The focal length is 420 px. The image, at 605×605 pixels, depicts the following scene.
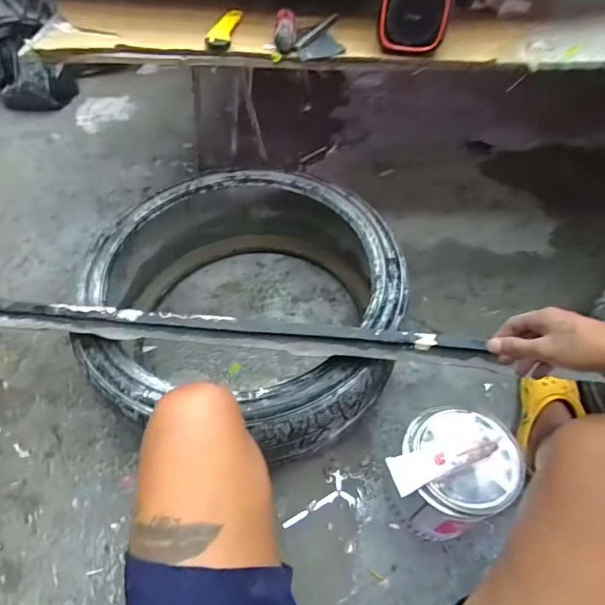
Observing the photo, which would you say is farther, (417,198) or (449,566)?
(417,198)

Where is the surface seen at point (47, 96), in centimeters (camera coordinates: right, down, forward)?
(-89.9, -72.5, 148.9)

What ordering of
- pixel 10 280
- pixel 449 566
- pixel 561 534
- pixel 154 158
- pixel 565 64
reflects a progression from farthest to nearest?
pixel 154 158
pixel 10 280
pixel 449 566
pixel 565 64
pixel 561 534

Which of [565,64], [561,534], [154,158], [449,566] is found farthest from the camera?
[154,158]

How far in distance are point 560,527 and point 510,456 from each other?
0.271m

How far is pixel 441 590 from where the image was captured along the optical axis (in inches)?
27.67

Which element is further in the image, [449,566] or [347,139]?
[347,139]

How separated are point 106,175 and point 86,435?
0.834m

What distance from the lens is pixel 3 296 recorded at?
1071mm

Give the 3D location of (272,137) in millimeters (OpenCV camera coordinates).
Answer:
(-105, -585, 1500)

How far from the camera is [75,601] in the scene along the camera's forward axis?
0.696 metres

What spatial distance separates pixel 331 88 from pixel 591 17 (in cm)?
101.8

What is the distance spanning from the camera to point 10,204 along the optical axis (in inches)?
48.84

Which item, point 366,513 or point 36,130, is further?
point 36,130

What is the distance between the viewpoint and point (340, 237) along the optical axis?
106.5cm

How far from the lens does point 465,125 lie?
1.312 meters

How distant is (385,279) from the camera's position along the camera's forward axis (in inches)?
29.75

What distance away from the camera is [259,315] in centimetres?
101.4

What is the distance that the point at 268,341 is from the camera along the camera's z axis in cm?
67.2

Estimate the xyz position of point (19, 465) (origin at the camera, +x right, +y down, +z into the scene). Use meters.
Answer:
(-0.547, 0.316, 0.818)

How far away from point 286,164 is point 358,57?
2.443 feet

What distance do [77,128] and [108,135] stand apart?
4.59 inches

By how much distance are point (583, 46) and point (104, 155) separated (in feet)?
4.323
